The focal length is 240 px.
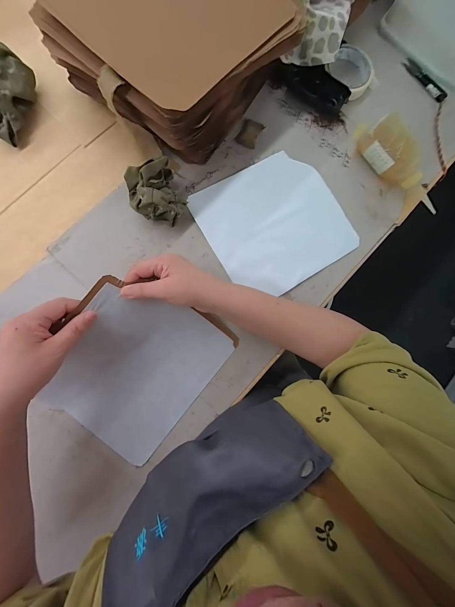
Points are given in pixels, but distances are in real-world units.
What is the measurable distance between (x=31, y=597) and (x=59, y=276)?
0.355 m

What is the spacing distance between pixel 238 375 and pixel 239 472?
0.151 m

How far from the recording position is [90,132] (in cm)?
38.6

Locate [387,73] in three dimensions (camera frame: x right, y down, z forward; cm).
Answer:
(28.8, -41.4, 44.0)

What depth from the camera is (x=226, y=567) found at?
0.625 feet

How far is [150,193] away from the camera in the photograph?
338 mm

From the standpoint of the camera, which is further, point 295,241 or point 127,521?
point 295,241

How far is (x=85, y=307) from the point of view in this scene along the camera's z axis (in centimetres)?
29.3

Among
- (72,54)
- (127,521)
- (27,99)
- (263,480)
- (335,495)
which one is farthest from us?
(27,99)

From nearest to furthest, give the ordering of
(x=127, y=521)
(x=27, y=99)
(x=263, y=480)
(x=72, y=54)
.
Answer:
(x=263, y=480) → (x=127, y=521) → (x=72, y=54) → (x=27, y=99)

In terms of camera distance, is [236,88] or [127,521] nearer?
[127,521]

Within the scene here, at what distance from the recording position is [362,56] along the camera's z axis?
435mm

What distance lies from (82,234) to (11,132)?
0.168 metres

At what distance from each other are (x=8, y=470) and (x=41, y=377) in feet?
0.307

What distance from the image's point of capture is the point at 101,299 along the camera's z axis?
0.297 meters

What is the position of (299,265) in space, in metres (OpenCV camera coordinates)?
(0.117, -0.062, 0.396)

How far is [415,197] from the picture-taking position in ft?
1.378

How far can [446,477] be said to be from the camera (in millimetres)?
156

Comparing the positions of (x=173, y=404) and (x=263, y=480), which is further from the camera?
(x=173, y=404)

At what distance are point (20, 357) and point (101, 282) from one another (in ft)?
0.353

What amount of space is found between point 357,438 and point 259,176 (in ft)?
1.275

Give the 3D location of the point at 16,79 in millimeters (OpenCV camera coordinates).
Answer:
(-296, -314, 342)

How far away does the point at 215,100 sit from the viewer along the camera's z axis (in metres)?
0.317
